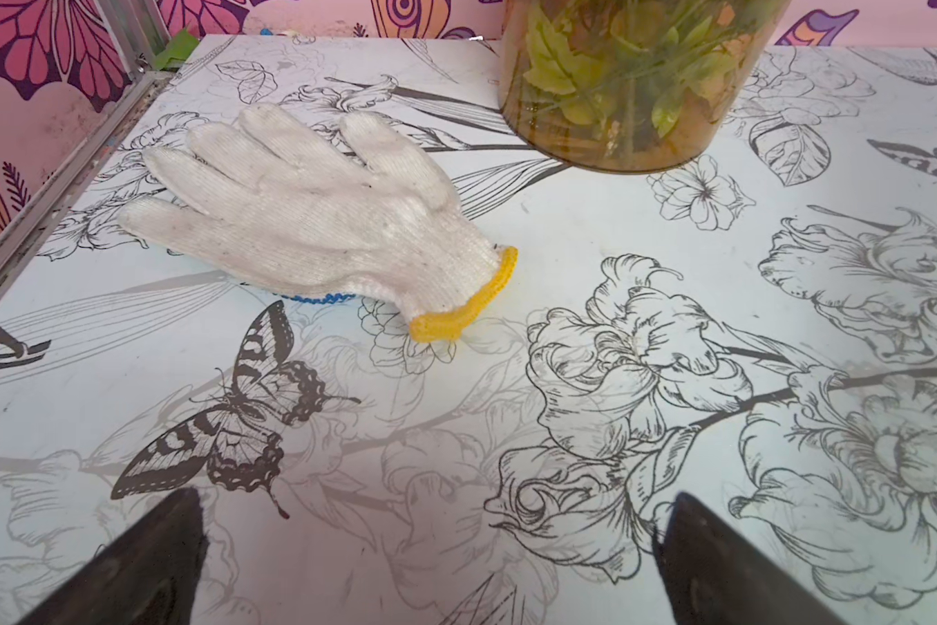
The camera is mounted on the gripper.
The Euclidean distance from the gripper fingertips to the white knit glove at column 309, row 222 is 17.5 centimeters.
